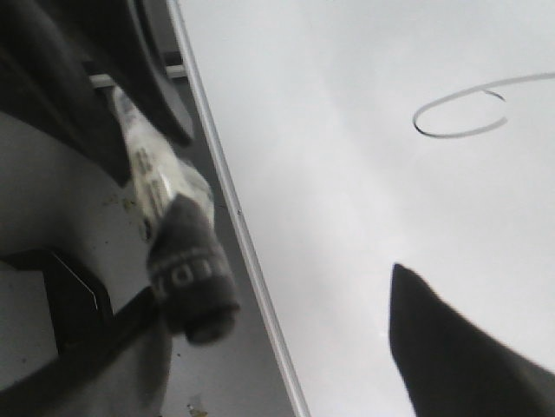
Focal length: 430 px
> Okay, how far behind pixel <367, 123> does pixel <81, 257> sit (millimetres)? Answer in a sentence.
Pixel <81, 257> is more remote from the camera than pixel <367, 123> by 686 millimeters.
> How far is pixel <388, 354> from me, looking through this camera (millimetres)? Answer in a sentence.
Pixel <388, 354> appears at a camera distance of 339 millimeters.
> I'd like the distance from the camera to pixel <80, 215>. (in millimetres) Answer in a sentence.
Pixel <80, 215> appears at a camera distance of 1080 millimeters.
